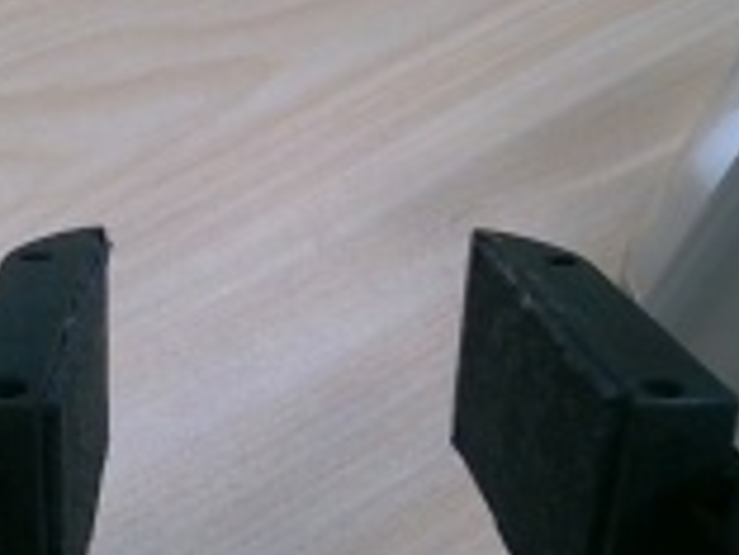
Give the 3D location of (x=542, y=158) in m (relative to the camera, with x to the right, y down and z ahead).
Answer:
(0.036, -0.025, 0.232)

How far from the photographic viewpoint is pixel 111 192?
204 mm

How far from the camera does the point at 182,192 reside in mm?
207

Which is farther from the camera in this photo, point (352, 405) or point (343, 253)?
point (343, 253)

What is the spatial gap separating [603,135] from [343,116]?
0.191 feet

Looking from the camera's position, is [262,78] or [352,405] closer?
[352,405]

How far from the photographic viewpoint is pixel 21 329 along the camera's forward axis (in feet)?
0.28

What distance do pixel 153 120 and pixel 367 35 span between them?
2.34 inches

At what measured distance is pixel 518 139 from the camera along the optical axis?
0.768 feet

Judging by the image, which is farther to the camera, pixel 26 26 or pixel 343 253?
pixel 26 26

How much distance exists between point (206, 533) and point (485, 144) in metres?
0.11

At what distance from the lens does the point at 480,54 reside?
0.824 ft

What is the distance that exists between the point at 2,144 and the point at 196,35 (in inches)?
2.20

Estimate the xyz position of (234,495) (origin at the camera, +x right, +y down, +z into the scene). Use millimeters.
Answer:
(-23, 36, 168)

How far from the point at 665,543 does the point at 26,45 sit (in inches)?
7.48

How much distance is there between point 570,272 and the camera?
104 millimetres

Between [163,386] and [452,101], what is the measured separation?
10.0 centimetres

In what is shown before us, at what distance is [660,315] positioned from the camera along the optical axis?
14.1cm

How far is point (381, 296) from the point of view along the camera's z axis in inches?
7.87

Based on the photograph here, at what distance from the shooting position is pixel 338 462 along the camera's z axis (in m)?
0.18

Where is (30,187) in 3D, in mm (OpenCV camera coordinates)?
(-69, -18, 201)

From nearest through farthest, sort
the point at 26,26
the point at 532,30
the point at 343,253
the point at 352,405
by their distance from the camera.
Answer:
the point at 352,405 → the point at 343,253 → the point at 26,26 → the point at 532,30

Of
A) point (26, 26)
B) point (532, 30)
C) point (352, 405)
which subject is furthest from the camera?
point (532, 30)
